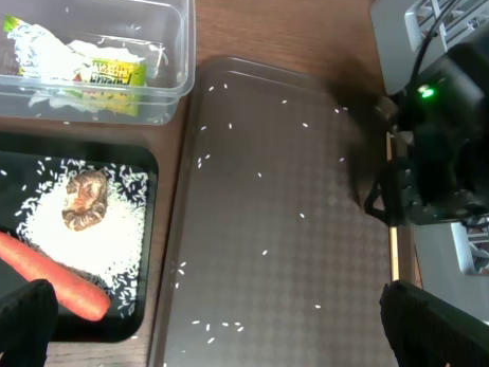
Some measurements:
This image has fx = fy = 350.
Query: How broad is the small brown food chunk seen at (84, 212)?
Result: I'd put it at 3.8 cm.
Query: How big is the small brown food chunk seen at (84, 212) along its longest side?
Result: 5.7 cm or so.
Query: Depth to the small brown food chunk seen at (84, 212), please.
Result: 33.5 cm, roughly.
